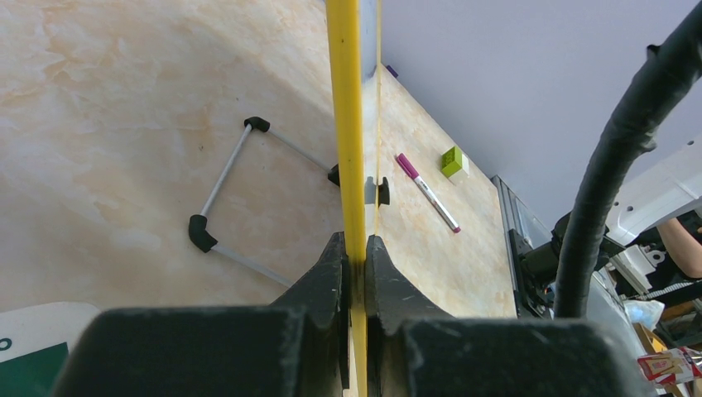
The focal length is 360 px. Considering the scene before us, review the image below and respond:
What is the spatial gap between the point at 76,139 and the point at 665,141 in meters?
0.996

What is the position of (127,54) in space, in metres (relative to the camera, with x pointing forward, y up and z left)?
(0.282, 0.115, 0.183)

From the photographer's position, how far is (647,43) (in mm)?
681

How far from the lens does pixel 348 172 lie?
0.306 ft

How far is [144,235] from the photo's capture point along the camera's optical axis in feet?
0.697

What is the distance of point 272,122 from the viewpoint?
1.196 ft

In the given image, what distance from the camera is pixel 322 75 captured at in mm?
514

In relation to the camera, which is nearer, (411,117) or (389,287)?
(389,287)

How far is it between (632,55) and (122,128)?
0.871m

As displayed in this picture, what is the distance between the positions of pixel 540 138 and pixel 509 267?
373 millimetres

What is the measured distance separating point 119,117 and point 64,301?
0.133m

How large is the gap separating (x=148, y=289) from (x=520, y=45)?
79.0 cm

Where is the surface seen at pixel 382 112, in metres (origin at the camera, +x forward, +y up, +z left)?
(0.596, 0.143, -0.042)

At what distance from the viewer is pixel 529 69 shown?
75.1cm

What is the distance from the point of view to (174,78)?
302 millimetres

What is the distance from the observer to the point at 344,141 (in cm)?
8.8

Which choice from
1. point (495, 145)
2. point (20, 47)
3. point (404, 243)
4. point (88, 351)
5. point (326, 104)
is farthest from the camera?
point (495, 145)

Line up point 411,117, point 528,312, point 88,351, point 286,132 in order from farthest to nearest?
point 411,117 → point 528,312 → point 286,132 → point 88,351

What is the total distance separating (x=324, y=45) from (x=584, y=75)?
21.39 inches

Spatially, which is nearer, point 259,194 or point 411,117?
point 259,194

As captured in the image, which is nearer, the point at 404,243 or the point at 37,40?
the point at 37,40

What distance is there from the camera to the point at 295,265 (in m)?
0.280

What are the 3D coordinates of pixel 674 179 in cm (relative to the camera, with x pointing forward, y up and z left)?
(46.6, 2.6, -41.8)
